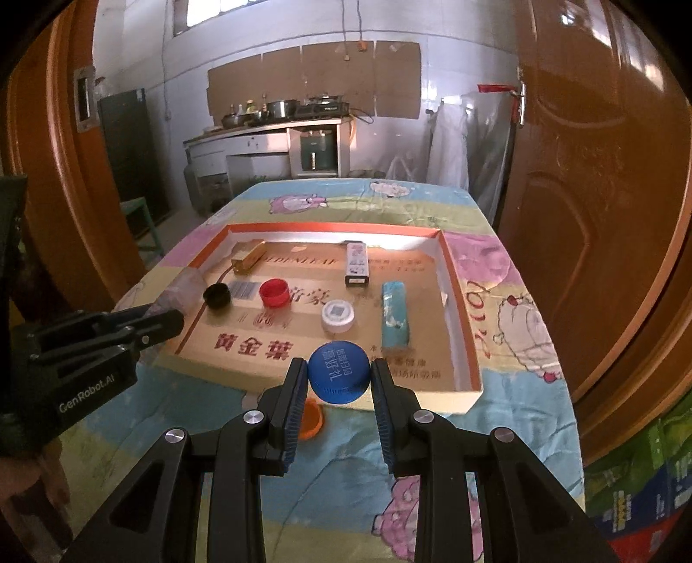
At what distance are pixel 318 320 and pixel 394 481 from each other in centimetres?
15.4

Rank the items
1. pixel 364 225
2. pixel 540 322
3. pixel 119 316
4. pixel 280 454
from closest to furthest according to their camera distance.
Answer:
pixel 280 454 < pixel 119 316 < pixel 540 322 < pixel 364 225

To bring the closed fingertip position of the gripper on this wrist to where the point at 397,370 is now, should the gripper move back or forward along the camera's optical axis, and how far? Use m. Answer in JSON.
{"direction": "forward", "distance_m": 0.074}

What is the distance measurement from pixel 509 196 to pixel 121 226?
3.942 ft

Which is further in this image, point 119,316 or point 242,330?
point 242,330

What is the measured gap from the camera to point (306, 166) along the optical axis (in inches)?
65.38

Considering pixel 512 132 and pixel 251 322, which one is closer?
pixel 251 322

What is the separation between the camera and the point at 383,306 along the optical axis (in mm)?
246

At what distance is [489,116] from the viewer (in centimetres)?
113.9

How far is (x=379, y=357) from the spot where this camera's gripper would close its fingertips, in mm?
91

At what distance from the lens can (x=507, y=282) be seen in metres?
0.287

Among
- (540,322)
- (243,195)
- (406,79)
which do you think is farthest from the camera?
(406,79)

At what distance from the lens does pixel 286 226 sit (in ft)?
1.135

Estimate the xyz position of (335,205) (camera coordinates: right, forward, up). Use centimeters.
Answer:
(-1.1, 46.7, 16.6)

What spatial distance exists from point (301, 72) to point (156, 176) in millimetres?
1801

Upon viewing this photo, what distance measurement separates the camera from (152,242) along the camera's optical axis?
1.767 m

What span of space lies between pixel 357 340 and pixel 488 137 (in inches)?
63.94

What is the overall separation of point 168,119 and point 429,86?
2430 mm

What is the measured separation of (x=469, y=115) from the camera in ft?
4.746

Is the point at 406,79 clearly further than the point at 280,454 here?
Yes

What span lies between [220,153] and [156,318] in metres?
1.914

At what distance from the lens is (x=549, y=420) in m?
0.151

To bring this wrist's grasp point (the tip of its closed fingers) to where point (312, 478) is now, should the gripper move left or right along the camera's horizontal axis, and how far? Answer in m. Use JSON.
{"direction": "left", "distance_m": 0.020}

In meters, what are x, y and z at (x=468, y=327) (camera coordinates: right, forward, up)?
(0.101, 0.195, -0.025)

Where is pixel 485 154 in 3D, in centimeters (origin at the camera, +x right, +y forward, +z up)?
(85.1, 125.3, 83.7)

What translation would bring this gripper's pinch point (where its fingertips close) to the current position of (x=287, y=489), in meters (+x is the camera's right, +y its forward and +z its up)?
(-0.036, 0.007, -0.087)

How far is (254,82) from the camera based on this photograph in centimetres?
158.0
